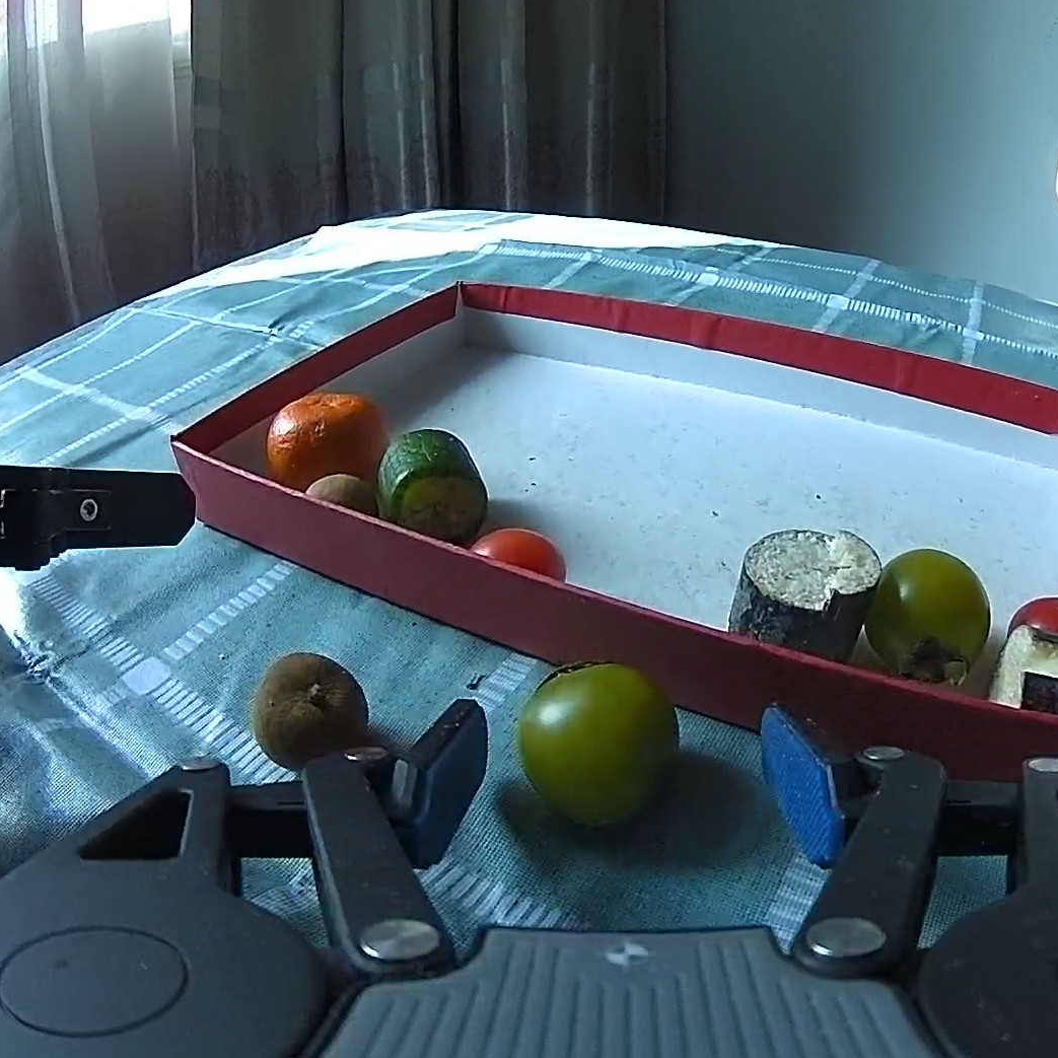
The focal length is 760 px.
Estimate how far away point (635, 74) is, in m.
1.17
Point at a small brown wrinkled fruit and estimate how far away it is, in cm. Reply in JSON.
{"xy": [309, 707], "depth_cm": 15.4}
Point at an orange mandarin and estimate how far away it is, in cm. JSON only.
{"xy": [325, 438], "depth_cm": 23.9}
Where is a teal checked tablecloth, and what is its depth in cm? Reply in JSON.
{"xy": [125, 661], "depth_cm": 18.8}
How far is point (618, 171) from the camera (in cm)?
125.8
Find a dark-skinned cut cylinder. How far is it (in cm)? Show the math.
Position in the image: (801, 595)
Endpoints: (741, 569), (872, 605)
Size in the image = √((872 − 741)² + (605 − 569)²) = 136 px
True size ≈ 3.3 cm
Depth = focal length × true size / size in the image = 760 × 3.3 / 136 = 18.4 cm
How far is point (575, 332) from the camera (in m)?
0.35
